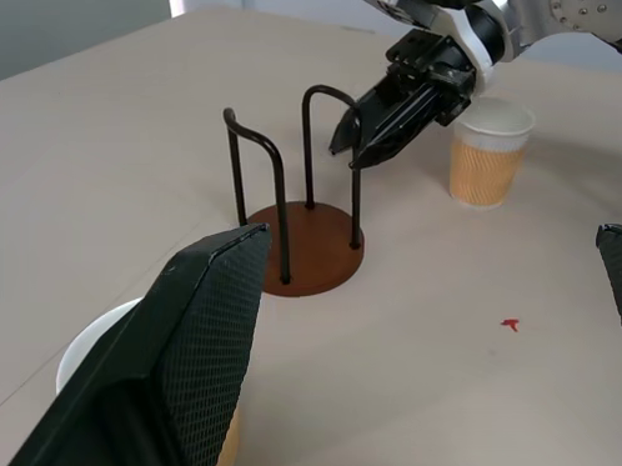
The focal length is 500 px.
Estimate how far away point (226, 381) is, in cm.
7.9
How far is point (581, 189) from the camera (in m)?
0.470
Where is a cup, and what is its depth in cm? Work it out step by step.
Position in the image: (492, 133)
Edges: (452, 141), (520, 164)
Span in pixels = sqrt((520 - 452)**2 + (164 - 141)**2) = 72 px
True span ~ 6.1 cm
Distance = focal length * true span / span in pixels = 500 * 6.1 / 72 = 42.4 cm
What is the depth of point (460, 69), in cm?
33.3
